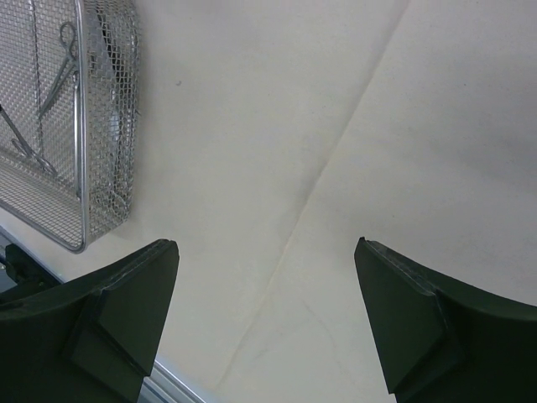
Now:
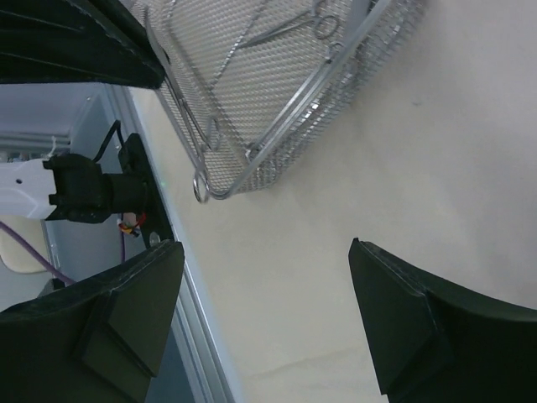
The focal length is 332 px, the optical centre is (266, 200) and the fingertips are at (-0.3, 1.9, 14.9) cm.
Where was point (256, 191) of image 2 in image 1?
[119, 227]
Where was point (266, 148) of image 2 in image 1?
[83, 185]
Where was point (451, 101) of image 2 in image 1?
[196, 67]
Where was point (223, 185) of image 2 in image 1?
[77, 238]
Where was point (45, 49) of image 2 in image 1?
out of view
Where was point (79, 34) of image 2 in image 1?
out of view
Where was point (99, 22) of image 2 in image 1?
out of view
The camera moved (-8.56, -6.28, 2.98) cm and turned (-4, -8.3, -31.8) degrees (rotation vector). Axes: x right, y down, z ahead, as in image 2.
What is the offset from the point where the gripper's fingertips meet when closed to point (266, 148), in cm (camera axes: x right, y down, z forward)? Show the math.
Match in image 1: (83, 185)
Lens distortion: small
With the camera's turn undone = (83, 185) rotated by (4, 8.3, 31.8) degrees = (176, 87)
Shift in x = 176 - 266 = -90 px
Pixels from centre = 176 - 266 = -90 px
Depth = (focal length * move right - pixels from centre * move ahead) / shift = (332 * (-8.56) - (-90) * 2.98) / (-90) = (-2841.92 - (-268.2)) / (-90) = -2573.72 / (-90) = 28.6 cm
Right of the camera = (x - centre x) * depth / focal length = (266 - 266) * 28.6 / 332 = 0.0 cm
Down from the camera = (y - centre y) * depth / focal length = (148 - 200) * 28.6 / 332 = -4.5 cm
From the fingertips = (right, down, depth) - fingertips = (0.0, -4.5, 28.6) - (-0.3, 1.9, 14.9) = (0.3, -6.4, 13.7) cm
Would closing now pinch that exact spot? no
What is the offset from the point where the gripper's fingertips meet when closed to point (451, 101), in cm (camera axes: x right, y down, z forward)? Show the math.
Match in image 1: (196, 67)
Lens distortion: small
With the camera's turn undone = (196, 67) rotated by (4, 8.3, 31.8) degrees = (330, 36)
Shift in x = 330 - 451 = -121 px
Pixels from centre = 330 - 266 = 64 px
Depth = (focal length * move right - pixels from centre * move ahead) / shift = (332 * (-8.56) - 64 * 2.98) / (-121) = (-2841.92 - 190.72) / (-121) = -3032.64 / (-121) = 25.1 cm
Right of the camera ≈ 14.2 cm
Down from the camera ≈ -7.6 cm
From the fingertips = (right, down, depth) - fingertips = (14.2, -7.6, 25.1) - (-0.3, 1.9, 14.9) = (14.5, -9.5, 10.2) cm
Would closing now pinch that exact spot? no
